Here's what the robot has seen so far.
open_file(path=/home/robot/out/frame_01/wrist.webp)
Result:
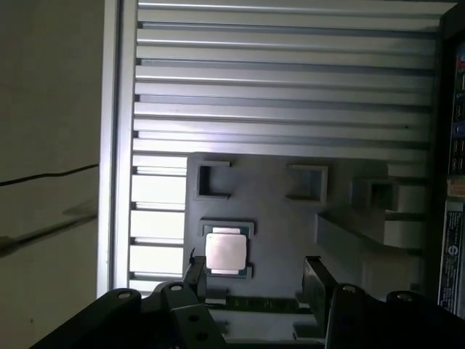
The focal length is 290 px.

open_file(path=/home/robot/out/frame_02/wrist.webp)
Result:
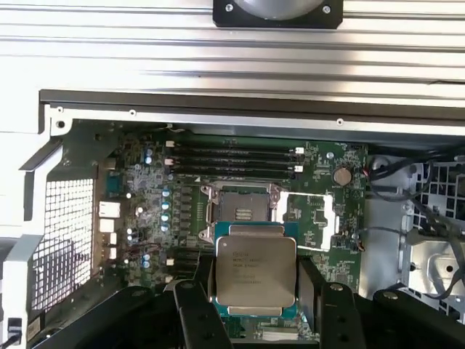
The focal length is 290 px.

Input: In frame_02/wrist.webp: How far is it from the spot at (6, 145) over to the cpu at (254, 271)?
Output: Looks like 19 centimetres.
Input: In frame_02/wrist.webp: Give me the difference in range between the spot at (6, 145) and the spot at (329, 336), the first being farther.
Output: 12 centimetres.
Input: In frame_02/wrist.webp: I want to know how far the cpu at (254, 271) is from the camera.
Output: I'd estimate 15 centimetres.
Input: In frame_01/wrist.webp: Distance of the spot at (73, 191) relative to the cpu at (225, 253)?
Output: Estimated: 105 centimetres.
